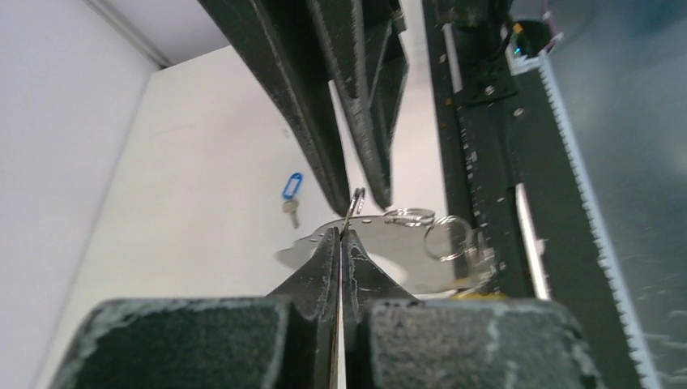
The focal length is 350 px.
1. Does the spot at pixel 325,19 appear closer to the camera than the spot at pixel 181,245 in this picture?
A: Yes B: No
A
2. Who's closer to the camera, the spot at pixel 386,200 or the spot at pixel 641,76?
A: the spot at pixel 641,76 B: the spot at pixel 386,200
B
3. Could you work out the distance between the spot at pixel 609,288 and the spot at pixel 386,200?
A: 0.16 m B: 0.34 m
B
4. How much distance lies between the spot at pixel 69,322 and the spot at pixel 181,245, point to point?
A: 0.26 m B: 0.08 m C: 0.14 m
A
